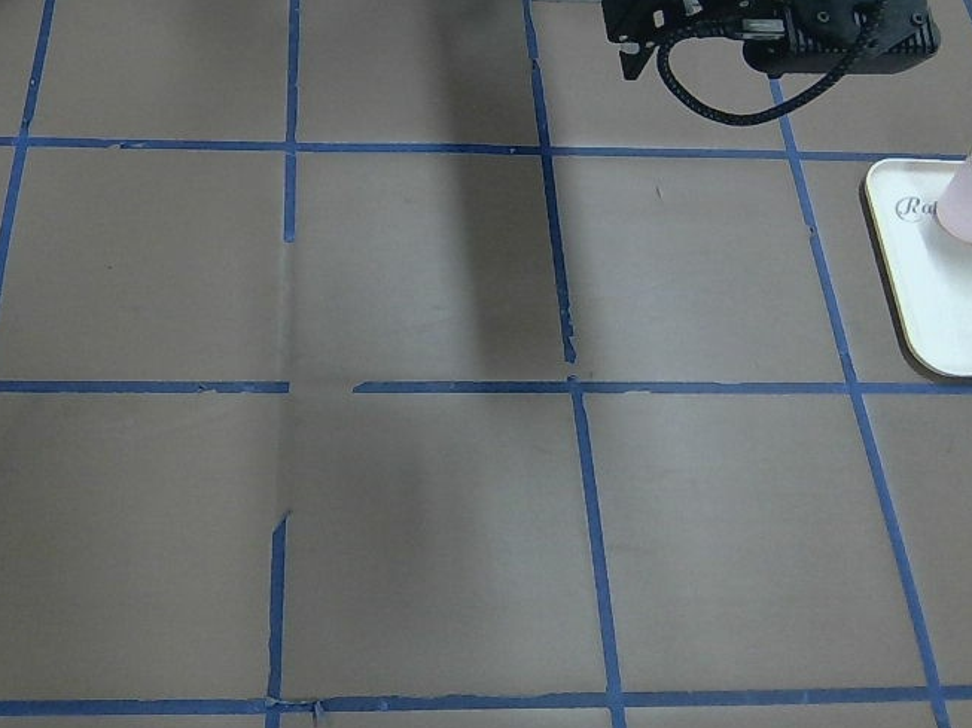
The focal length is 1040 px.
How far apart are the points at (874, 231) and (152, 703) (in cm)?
73.2
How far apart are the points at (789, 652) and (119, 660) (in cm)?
49.1
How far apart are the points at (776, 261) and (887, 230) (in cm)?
11.0
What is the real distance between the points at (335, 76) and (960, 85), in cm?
62.9
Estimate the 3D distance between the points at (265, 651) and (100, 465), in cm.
19.3
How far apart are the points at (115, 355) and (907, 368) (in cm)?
67.2
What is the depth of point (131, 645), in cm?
74.7
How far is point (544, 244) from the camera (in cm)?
93.5
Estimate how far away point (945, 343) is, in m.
0.900
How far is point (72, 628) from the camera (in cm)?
75.0
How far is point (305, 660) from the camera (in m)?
0.749
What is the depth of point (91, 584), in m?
0.770
